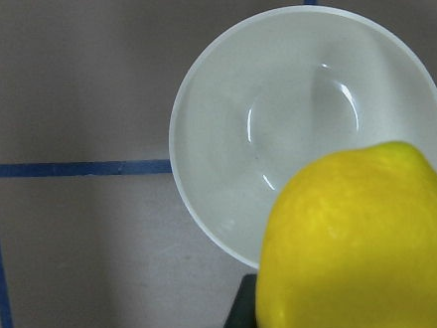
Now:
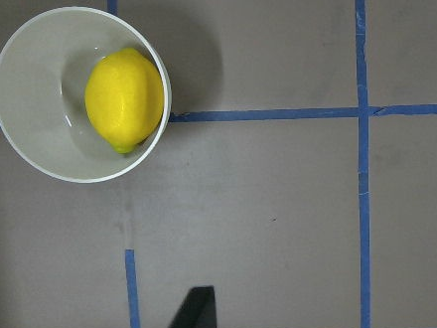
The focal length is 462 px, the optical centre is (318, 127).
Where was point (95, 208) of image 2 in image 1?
hidden
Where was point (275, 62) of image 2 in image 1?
out of view
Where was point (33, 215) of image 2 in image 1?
[188, 291]
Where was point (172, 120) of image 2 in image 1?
hidden
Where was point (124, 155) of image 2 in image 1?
hidden
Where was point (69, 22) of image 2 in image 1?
[279, 30]
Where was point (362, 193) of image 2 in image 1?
out of view
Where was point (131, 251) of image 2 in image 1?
out of view
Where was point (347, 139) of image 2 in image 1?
out of view
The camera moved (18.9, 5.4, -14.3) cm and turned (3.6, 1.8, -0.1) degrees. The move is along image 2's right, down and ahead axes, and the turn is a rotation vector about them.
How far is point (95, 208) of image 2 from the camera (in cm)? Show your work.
Same point in image 1: hidden, so can't triangulate
Depth by eye ≈ 48.0 cm
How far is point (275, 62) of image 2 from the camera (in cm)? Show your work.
Same point in image 1: out of view, so can't triangulate
Depth by eye ≈ 46.0 cm
